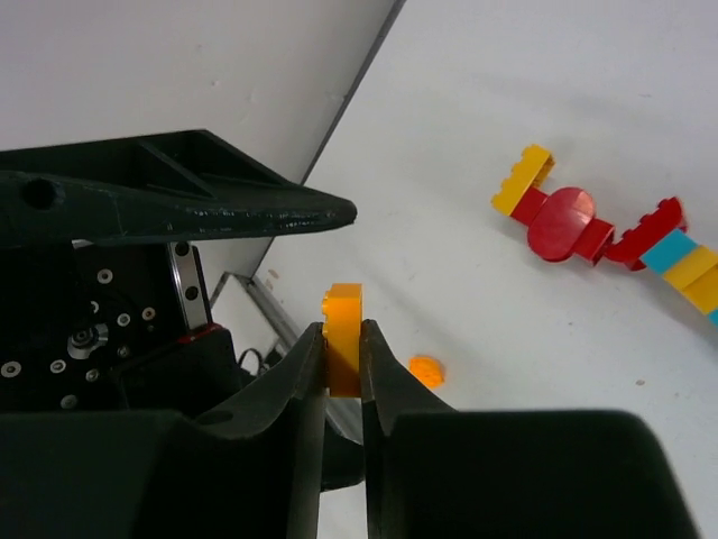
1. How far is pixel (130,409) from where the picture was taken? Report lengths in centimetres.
17.0 cm
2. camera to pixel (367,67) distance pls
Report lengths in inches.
27.4 in
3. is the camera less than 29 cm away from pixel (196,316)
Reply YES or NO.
YES
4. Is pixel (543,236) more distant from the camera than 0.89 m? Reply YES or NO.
NO
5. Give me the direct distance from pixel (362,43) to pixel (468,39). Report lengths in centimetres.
25.3 cm
